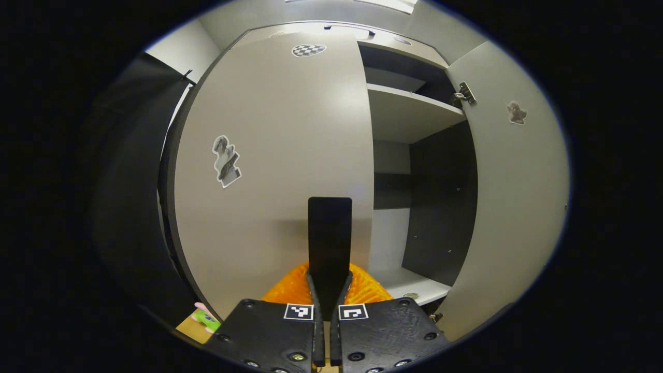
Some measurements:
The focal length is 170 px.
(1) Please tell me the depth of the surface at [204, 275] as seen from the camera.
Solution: Estimated at 0.147 m.
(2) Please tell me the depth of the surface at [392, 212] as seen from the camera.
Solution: Estimated at 0.476 m.
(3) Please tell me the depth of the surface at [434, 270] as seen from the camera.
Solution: Estimated at 0.301 m.
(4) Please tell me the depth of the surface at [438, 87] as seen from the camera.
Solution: Estimated at 0.256 m.
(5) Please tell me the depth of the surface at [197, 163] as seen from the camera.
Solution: Estimated at 0.151 m.
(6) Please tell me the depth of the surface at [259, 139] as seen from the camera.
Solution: Estimated at 0.163 m.
